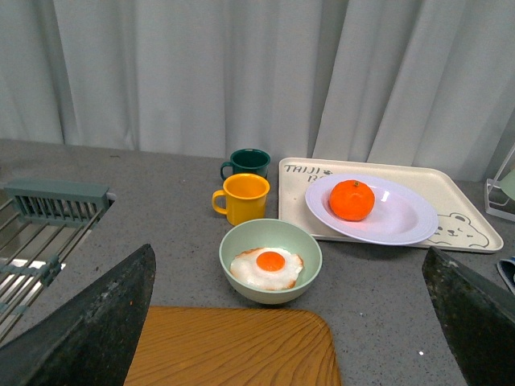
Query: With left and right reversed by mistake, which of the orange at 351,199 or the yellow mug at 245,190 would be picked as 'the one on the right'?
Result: The yellow mug
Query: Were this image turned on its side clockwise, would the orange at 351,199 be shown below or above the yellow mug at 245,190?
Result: Below
